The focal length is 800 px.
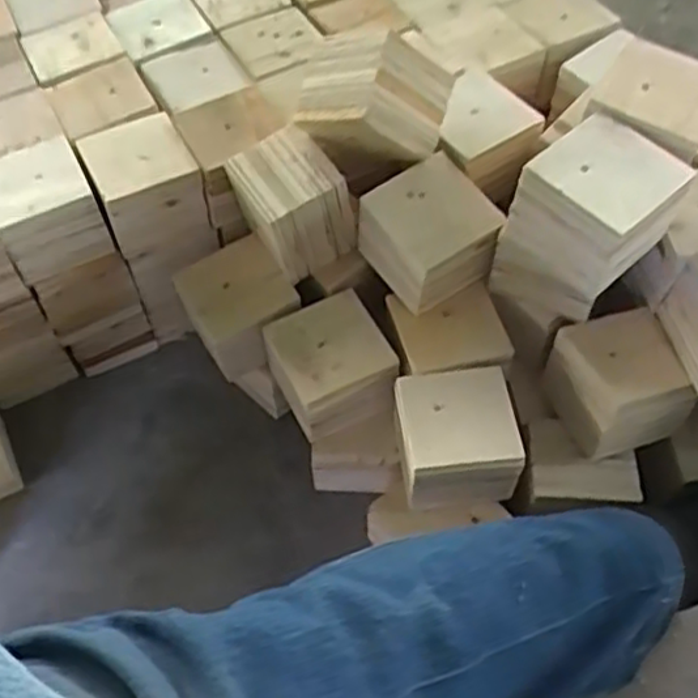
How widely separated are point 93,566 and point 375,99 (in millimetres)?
525

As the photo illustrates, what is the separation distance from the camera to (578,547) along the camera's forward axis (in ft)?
1.93

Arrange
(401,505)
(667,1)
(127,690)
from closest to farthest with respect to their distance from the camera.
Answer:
(127,690) < (401,505) < (667,1)

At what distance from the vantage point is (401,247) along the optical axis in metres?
0.74

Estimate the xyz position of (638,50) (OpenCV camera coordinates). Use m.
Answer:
(0.253, -0.261, 0.717)

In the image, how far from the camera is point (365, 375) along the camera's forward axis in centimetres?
73.3

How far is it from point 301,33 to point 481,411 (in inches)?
23.61

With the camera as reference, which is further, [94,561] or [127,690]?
[94,561]

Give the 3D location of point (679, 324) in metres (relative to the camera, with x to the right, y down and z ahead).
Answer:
(0.292, -0.021, 0.720)

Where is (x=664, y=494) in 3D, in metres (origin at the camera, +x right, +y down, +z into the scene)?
(0.287, 0.133, 0.736)

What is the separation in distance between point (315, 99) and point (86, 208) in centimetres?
25.8

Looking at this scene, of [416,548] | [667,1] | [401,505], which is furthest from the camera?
[667,1]

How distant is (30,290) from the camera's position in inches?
31.87

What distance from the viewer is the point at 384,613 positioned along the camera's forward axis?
0.47 m

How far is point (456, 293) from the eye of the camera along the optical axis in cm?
78.5

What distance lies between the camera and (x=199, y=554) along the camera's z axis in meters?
0.80

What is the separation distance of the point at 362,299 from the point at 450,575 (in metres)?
0.37

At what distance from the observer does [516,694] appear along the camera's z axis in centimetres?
53.7

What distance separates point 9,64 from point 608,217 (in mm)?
802

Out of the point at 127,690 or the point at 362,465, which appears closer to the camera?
the point at 127,690

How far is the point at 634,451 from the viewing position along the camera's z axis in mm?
751

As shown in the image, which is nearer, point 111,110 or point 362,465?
point 362,465

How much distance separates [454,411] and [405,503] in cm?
9.9
